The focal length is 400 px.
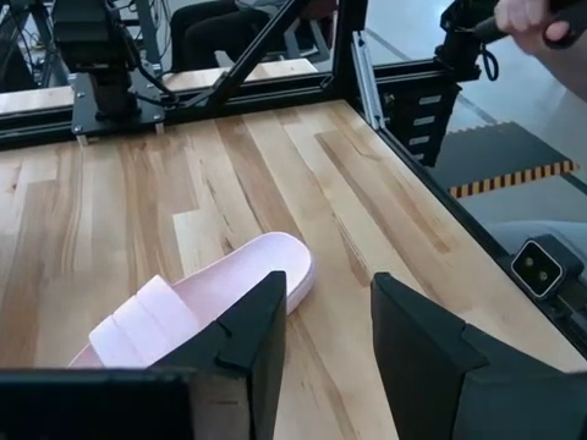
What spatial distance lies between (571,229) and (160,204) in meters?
0.735

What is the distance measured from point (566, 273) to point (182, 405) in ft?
1.349

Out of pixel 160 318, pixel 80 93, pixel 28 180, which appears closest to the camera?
pixel 160 318

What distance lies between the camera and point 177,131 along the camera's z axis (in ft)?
2.008

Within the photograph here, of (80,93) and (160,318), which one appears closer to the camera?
(160,318)

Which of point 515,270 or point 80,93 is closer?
point 515,270

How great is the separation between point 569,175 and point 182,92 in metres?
2.256

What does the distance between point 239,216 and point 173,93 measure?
11.00 inches

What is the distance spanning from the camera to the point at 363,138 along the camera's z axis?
0.610 metres

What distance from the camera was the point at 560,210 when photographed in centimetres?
192.3

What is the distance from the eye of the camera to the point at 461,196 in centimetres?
201.6

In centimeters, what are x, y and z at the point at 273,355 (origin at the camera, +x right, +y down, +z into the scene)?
(-0.4, 2.7, 7.9)

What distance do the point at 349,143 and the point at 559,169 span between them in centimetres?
205.4

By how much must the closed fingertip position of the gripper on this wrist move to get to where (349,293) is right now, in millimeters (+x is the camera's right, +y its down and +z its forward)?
(44, 54, 286)

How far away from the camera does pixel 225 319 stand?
75 mm

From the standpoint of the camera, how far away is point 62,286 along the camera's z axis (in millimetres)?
394

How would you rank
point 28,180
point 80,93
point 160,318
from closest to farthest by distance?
point 160,318
point 28,180
point 80,93

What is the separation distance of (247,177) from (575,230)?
628mm

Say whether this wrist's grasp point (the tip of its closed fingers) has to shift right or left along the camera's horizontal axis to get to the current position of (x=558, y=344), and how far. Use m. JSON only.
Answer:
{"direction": "right", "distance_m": 0.234}

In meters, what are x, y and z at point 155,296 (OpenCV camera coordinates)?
(-0.109, 0.061, 0.314)

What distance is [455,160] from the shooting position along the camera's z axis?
2152mm

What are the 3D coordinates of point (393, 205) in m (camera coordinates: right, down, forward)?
(0.125, -0.018, 0.496)

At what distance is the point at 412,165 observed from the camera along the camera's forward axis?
22.08 inches

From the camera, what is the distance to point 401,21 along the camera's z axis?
3541mm

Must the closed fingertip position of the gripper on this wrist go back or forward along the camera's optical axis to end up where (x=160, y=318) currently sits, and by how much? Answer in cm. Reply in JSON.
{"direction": "forward", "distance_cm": 19.2}

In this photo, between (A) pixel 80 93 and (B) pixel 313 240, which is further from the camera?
(A) pixel 80 93

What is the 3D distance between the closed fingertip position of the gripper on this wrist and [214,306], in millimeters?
271
